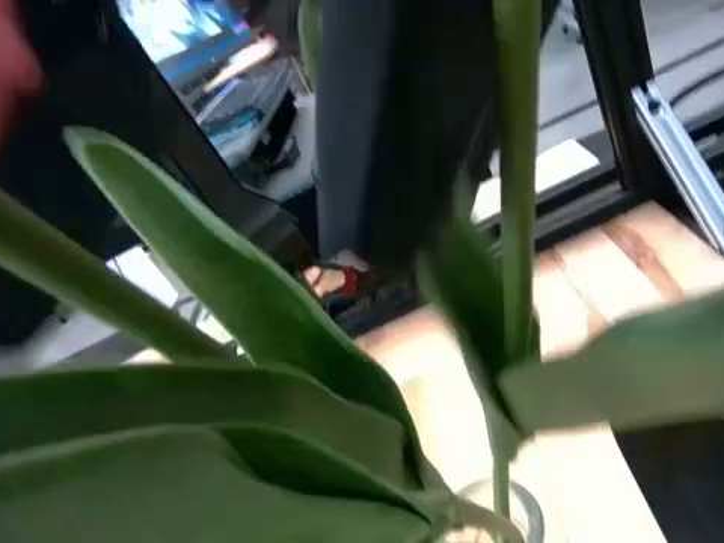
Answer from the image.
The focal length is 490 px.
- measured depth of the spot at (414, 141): 50 millimeters.
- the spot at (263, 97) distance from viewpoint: 927 millimeters.
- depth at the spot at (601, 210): 432 millimeters.
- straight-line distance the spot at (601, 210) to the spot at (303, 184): 449 millimeters.
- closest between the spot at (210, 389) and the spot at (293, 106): The spot at (210, 389).
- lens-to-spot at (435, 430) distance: 357 millimeters.
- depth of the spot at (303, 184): 752 millimeters.
